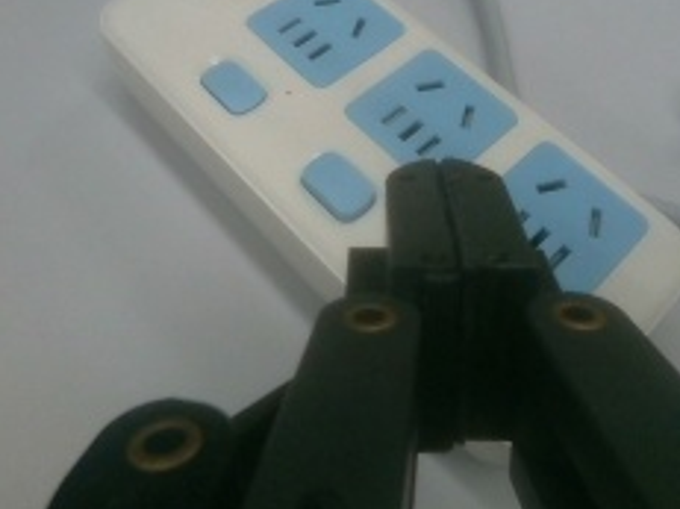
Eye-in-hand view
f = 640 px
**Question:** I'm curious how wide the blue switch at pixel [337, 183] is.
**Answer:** Best guess: 1.3 cm.

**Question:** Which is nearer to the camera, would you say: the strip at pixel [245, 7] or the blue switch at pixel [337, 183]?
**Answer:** The blue switch is in front.

